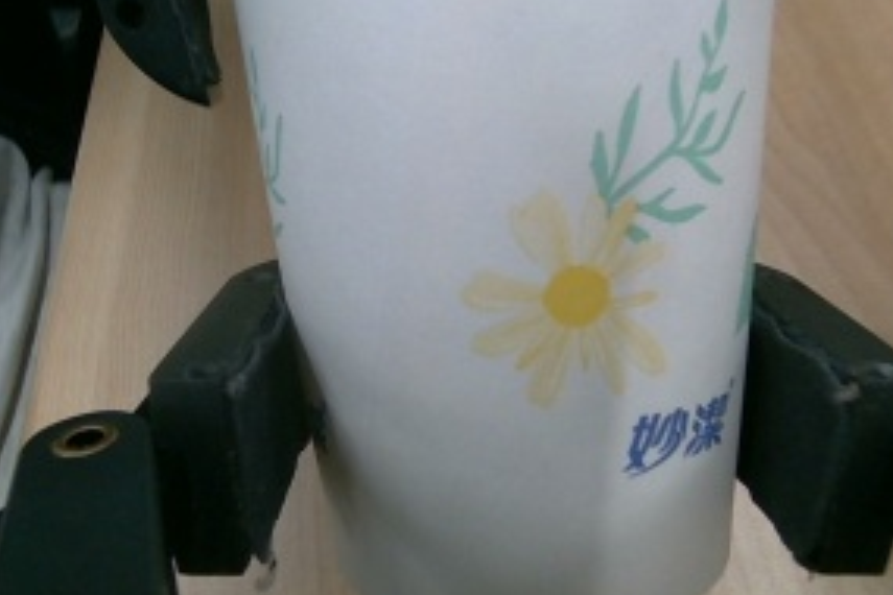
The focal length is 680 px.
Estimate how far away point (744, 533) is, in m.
0.161
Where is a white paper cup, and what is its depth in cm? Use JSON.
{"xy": [509, 42], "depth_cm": 5.8}
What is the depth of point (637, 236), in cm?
6.5
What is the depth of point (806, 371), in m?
0.072
